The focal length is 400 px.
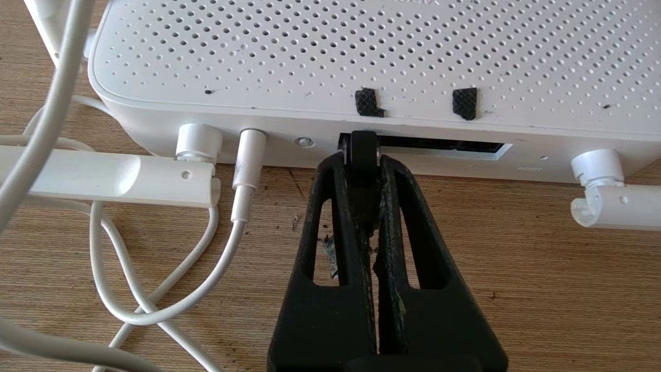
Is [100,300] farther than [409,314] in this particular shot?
Yes

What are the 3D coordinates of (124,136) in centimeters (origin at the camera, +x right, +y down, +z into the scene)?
(-7.6, -1.8, 14.4)

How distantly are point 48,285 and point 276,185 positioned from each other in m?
0.08

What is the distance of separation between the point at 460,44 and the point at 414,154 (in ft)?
0.12

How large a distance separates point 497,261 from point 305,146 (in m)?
0.08

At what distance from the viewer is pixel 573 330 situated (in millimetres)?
129

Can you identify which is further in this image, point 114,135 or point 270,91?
point 114,135

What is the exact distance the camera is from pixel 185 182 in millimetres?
111

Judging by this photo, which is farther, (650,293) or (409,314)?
(650,293)

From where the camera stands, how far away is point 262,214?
0.14m

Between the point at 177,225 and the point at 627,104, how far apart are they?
15.0 centimetres

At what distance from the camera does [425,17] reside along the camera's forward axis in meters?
0.13

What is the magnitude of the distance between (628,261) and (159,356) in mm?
159

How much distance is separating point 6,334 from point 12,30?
165 mm

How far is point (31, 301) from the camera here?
0.12 metres

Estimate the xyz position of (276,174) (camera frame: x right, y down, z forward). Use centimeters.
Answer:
(-2.0, -0.4, 14.2)

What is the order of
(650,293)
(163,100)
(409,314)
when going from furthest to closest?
(650,293), (163,100), (409,314)

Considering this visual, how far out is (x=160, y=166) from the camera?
0.11 m

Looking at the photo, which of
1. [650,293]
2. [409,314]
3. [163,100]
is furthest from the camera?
[650,293]

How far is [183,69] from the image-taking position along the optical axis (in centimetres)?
11.6

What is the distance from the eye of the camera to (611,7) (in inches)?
5.49

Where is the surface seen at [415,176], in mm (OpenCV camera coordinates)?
(31, -4, 147)

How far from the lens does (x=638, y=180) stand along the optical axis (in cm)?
15.4
